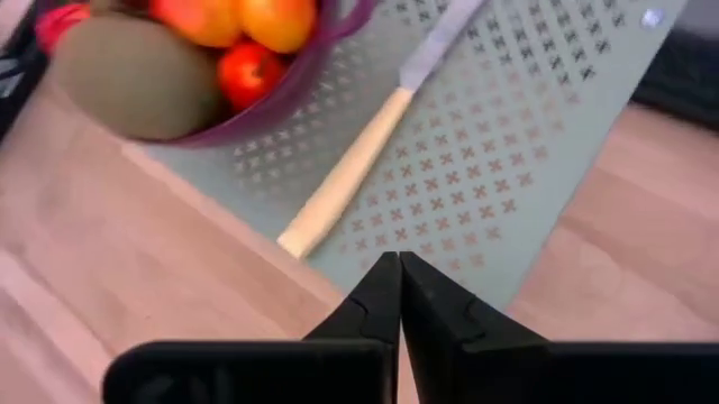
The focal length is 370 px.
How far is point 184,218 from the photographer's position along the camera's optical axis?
0.42m

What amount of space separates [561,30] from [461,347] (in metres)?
0.20

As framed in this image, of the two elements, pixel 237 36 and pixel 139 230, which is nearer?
pixel 237 36

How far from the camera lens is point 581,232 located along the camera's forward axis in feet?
1.01

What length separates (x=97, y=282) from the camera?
1.441 feet

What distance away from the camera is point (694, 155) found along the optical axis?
29.4 cm

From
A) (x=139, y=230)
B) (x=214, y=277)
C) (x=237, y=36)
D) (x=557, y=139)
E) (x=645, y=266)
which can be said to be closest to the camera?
(x=237, y=36)

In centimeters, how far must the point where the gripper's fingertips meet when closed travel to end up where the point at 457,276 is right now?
8.7

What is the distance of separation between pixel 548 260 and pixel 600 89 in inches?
6.68

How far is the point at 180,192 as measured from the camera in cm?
42.9

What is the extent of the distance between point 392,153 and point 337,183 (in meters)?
0.04

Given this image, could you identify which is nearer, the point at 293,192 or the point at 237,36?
the point at 237,36

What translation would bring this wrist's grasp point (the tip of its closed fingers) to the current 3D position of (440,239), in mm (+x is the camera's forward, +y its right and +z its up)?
(82, 31, 1)

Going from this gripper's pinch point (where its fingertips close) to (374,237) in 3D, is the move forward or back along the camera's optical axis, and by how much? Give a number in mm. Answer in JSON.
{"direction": "forward", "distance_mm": 92}

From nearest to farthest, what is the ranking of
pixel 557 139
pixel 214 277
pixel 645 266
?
pixel 557 139 < pixel 645 266 < pixel 214 277

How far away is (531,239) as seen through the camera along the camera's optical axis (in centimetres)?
17.9

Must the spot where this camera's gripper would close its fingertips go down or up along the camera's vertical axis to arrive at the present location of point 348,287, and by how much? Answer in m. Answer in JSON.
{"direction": "down", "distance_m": 0.026}

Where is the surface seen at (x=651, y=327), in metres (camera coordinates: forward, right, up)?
(0.282, 0.225, -0.094)

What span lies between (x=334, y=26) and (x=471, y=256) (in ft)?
0.41

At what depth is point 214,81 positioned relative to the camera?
0.16 m

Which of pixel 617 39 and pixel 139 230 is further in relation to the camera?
pixel 139 230

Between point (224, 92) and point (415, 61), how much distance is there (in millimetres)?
112

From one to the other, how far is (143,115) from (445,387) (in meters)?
0.15

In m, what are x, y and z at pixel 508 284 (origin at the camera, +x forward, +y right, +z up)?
(0.179, 0.072, -0.038)

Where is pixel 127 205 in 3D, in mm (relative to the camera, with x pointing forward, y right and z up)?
(448, -290, 0)

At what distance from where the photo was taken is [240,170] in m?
0.23

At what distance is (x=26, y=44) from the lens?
0.53 m
